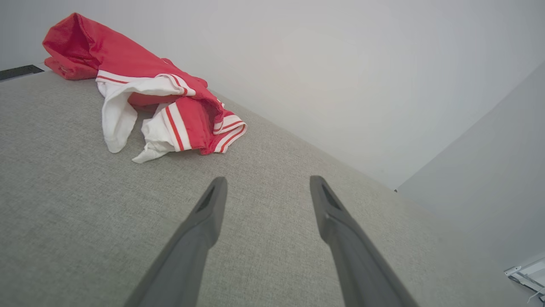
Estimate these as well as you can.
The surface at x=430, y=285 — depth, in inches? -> 10.9 in
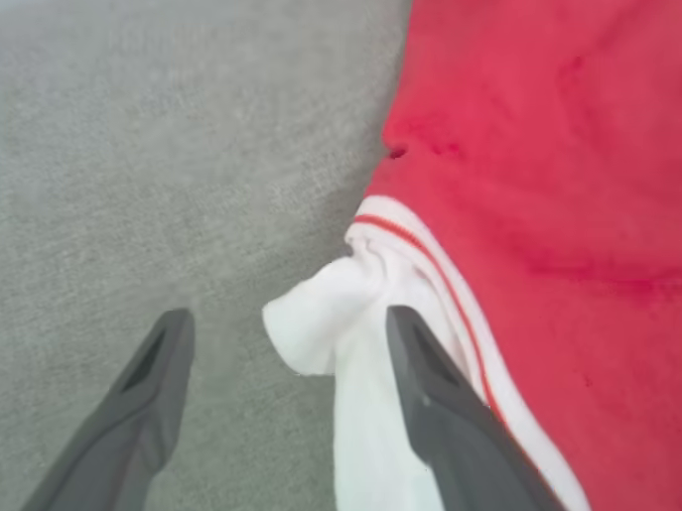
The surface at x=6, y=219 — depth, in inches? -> 7.6 in
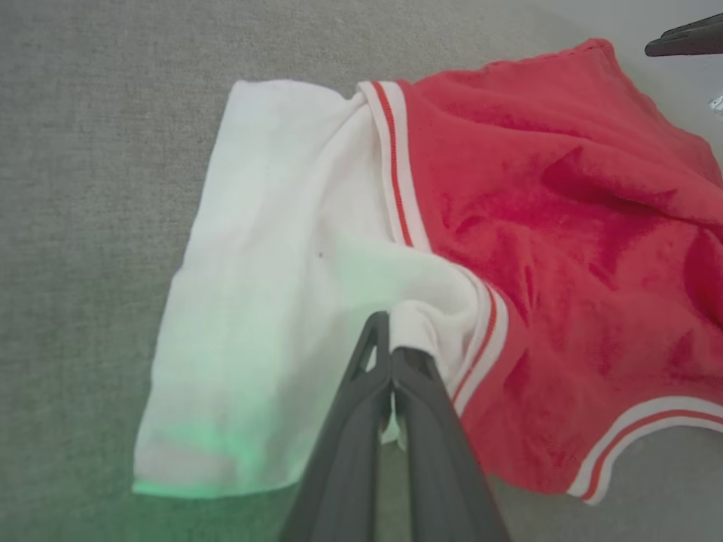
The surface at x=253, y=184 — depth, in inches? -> 5.4 in
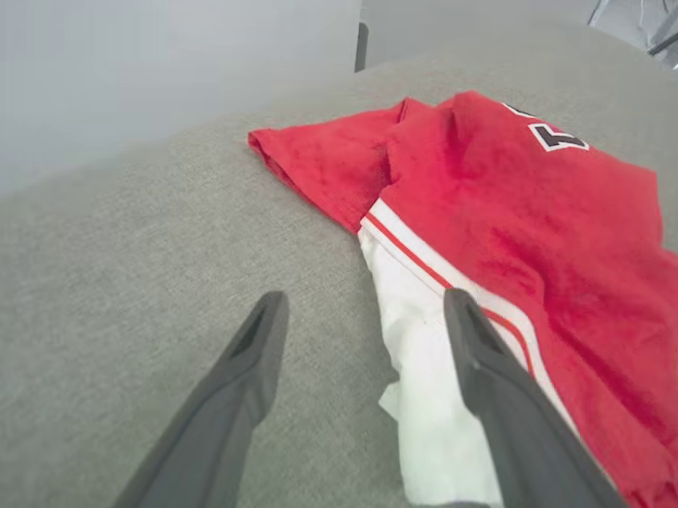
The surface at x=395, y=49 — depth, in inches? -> 23.1 in
